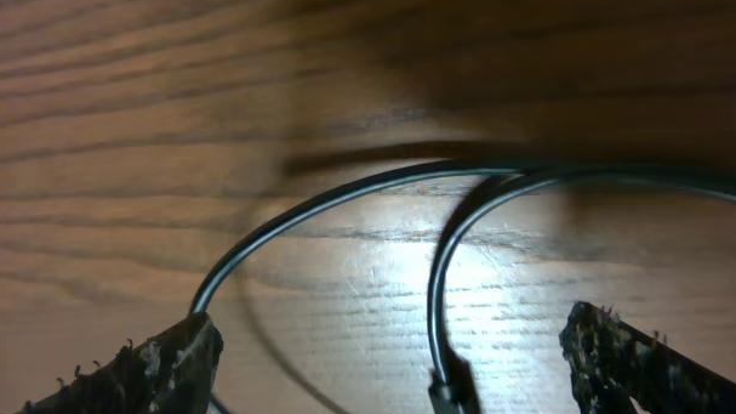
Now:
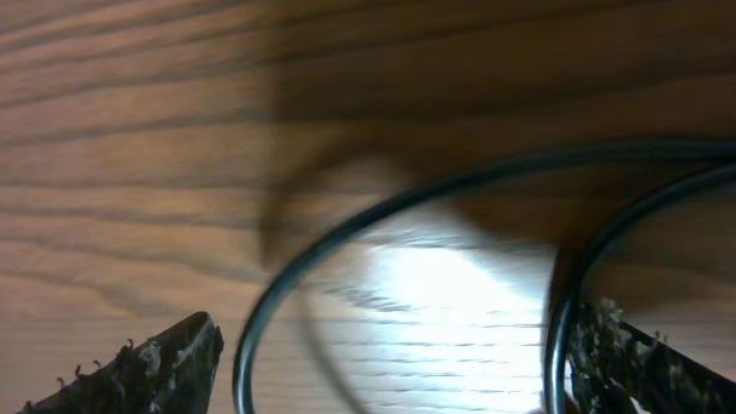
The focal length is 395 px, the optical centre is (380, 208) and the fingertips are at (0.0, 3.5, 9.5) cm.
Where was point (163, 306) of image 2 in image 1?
[117, 295]
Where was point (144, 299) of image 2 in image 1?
[101, 290]
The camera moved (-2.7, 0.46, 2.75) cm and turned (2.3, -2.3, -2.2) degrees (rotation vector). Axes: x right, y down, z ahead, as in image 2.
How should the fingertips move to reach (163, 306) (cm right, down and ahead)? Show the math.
In image 1: (117, 295)
Lens distortion: small
Corrected for the turn = (117, 295) rotated by (-2.3, 2.3, 2.2) degrees = (134, 300)
Shift in x = 134 − 163 = -29 px
Pixels from centre = 134 − 380 = -246 px
Depth = (focal length × move right − pixels from centre × move ahead) ÷ shift = (395 × (-2.7) − (-246) × 2.75) ÷ (-29) = (-1066.5 − (-676.5)) ÷ (-29) = -390 ÷ (-29) = 13.4 cm
Right of the camera = (x − centre x) × depth ÷ focal length = (163 − 380) × 13.4 ÷ 395 = -7.4 cm
Down from the camera = (y − centre y) × depth ÷ focal length = (306 − 208) × 13.4 ÷ 395 = 3.3 cm
From the fingertips = (right, down, depth) − fingertips = (-7.4, 3.3, 13.4) − (0.0, 3.5, 9.5) = (-7.4, -0.2, 3.9) cm
Between the fingers? no
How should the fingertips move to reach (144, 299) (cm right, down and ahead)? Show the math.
In image 1: (101, 290)
Lens distortion: small, but the parallax is too slight for a reliable depth
Depth by eye ≈ 13.4 cm
Right of the camera = (x − centre x) × depth ÷ focal length = (144 − 380) × 13.4 ÷ 395 = -8.0 cm
Down from the camera = (y − centre y) × depth ÷ focal length = (299 − 208) × 13.4 ÷ 395 = 3.1 cm
From the fingertips = (right, down, depth) − fingertips = (-8.0, 3.1, 13.4) − (0.0, 3.5, 9.5) = (-8.0, -0.4, 3.9) cm
Between the fingers? no
